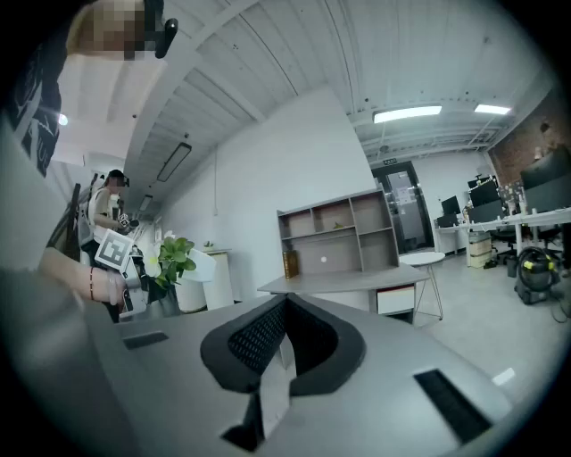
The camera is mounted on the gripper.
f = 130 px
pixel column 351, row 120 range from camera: 67 inches
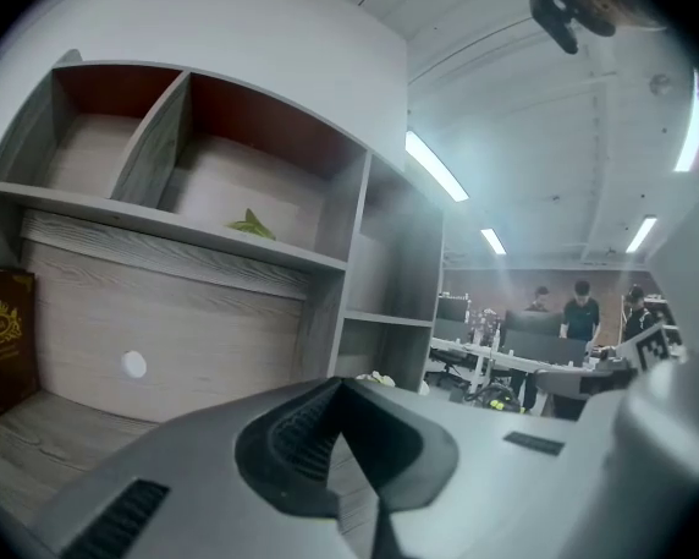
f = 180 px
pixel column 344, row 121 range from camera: 17 inches
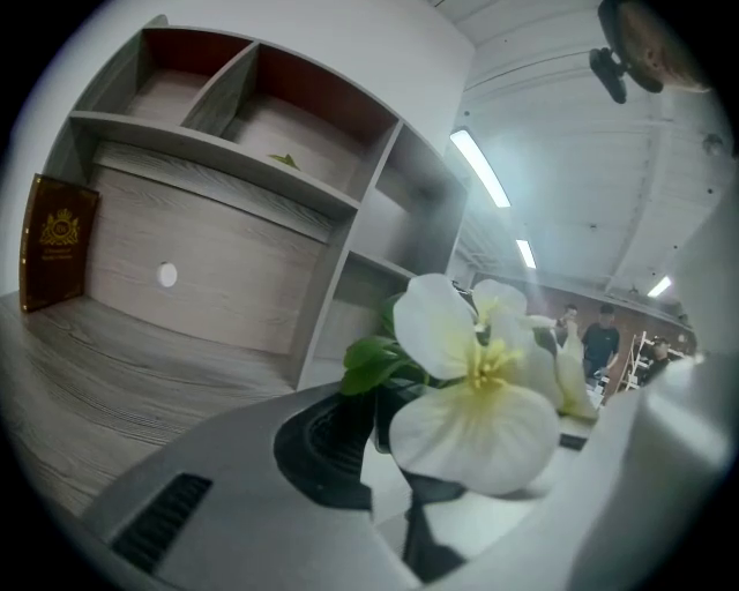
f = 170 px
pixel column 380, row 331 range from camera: 21 inches
